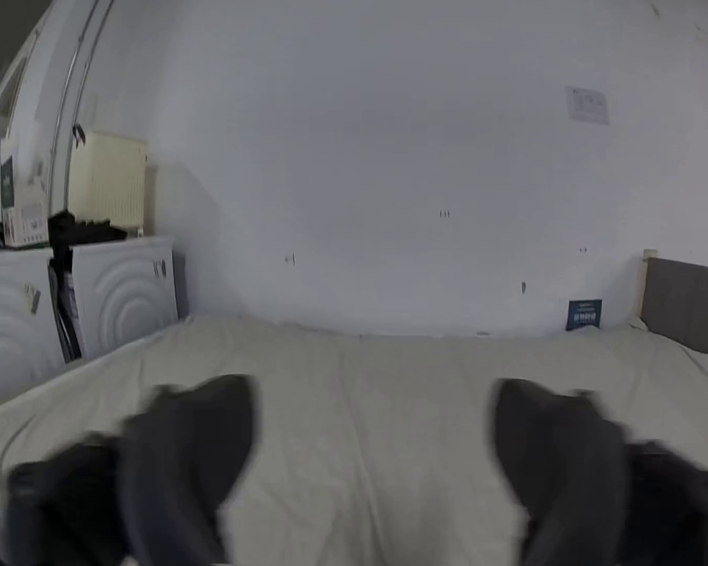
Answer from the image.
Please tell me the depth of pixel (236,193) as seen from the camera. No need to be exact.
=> 129 cm
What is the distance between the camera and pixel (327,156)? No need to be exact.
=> 116 cm
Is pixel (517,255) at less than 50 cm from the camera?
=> No
